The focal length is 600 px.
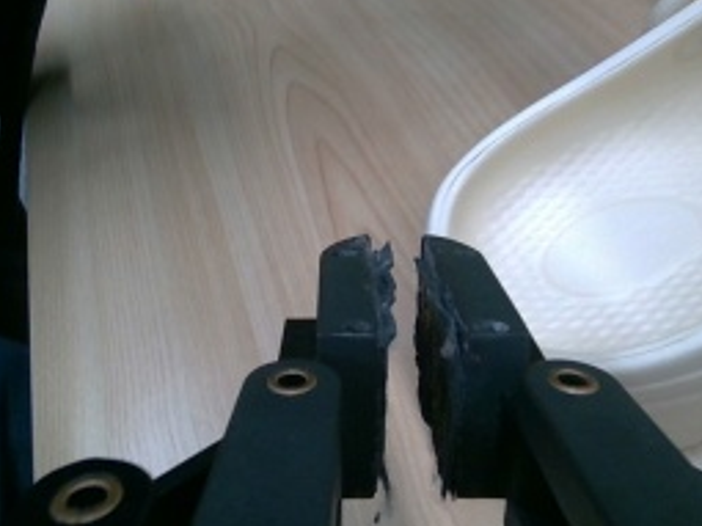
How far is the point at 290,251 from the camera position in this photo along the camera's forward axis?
0.21m

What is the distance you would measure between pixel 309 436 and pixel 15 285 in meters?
0.22

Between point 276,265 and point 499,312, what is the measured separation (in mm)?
135

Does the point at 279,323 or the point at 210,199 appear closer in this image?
the point at 279,323

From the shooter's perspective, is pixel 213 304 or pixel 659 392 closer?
pixel 659 392

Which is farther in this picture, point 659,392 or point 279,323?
point 279,323

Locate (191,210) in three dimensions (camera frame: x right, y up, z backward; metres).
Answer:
(-0.062, 0.020, -0.231)

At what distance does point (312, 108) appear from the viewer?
0.24 meters

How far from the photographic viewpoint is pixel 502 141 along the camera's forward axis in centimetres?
15.8

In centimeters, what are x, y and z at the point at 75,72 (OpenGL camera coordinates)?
(-14.0, 9.7, -30.1)

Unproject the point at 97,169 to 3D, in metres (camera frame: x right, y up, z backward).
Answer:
(-0.110, 0.041, -0.257)

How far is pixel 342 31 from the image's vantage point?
26.7 cm

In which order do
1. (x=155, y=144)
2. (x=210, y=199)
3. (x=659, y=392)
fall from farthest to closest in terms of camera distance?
(x=155, y=144) > (x=210, y=199) > (x=659, y=392)

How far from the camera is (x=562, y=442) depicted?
0.204ft

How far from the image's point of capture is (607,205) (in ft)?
0.51

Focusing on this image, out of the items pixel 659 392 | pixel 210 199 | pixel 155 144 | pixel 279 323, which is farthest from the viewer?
pixel 155 144

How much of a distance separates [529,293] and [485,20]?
0.504ft

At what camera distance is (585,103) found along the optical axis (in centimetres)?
16.1

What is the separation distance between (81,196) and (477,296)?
21.4 centimetres

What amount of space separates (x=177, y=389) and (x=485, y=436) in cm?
13.6

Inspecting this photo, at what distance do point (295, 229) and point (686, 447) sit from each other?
13.5cm

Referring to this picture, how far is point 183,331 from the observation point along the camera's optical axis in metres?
0.20

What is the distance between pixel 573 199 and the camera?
0.16 metres
